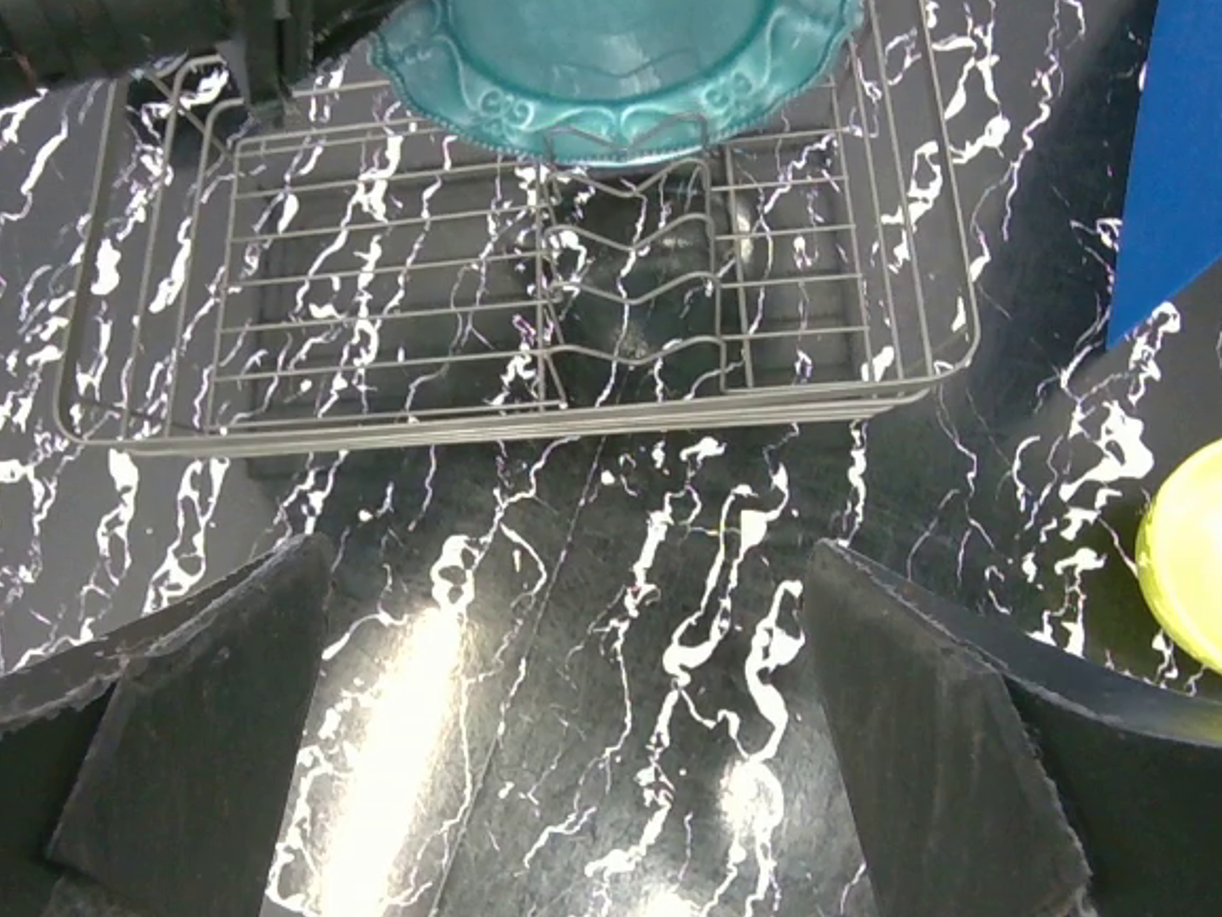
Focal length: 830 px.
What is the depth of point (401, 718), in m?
0.427
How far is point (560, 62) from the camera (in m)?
0.384
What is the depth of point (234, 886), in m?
0.108
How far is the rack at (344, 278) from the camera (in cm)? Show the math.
Real size ≈ 53.9 cm
Edge pixels: (70, 321), (949, 162)
Apparent size = √((949 − 70)² + (321 − 162)²) = 893 px
Depth = focal length × real size / apparent size = 830 × 53.9 / 893 = 50.1 cm
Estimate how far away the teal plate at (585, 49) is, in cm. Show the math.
Real size ≈ 19.6 cm
Edge pixels: (373, 49), (837, 49)
Apparent size = 837 − 373 = 464 px
Depth = focal length × real size / apparent size = 830 × 19.6 / 464 = 35.1 cm
